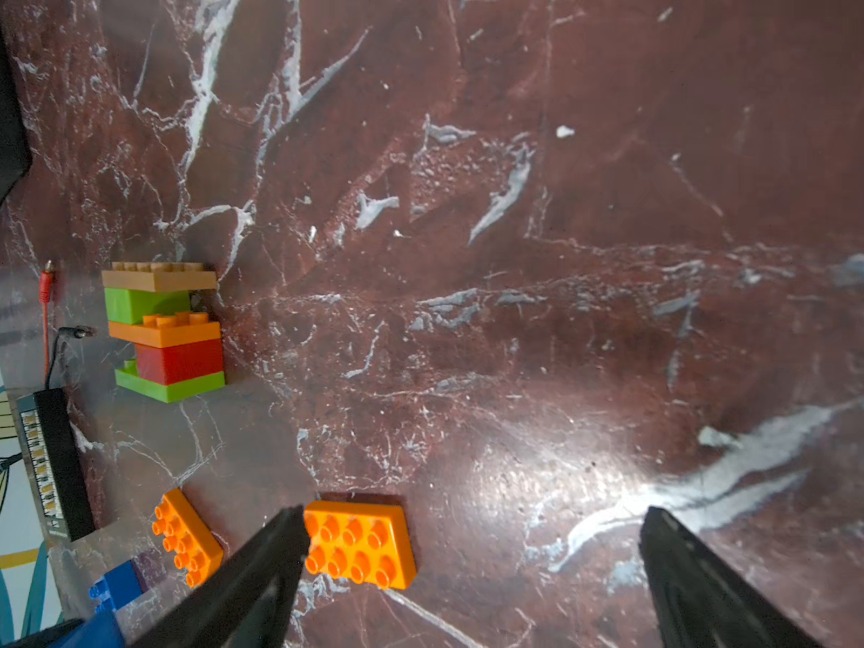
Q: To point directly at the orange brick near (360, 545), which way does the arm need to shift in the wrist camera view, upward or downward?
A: down
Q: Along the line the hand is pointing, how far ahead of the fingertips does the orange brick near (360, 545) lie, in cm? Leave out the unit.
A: 4.8
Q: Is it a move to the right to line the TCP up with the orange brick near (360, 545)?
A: No.
